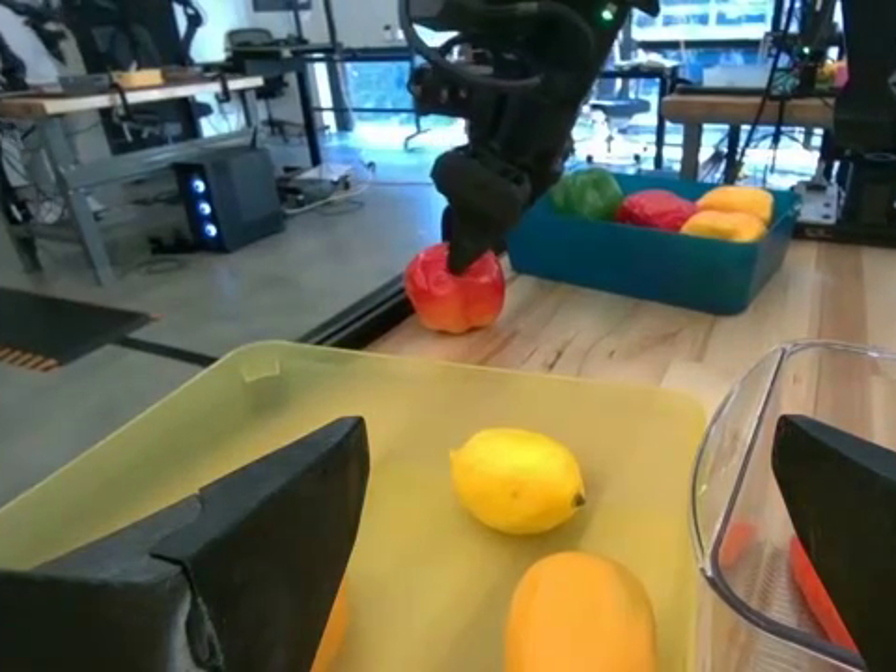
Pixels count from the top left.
### With only the camera's flash as light, would the red pepper at pixel (x=458, y=301) receive less flash light than the lemon?
yes

### If the camera fired its flash, would the red pepper at pixel (x=458, y=301) catch less of that light than the lemon?
yes

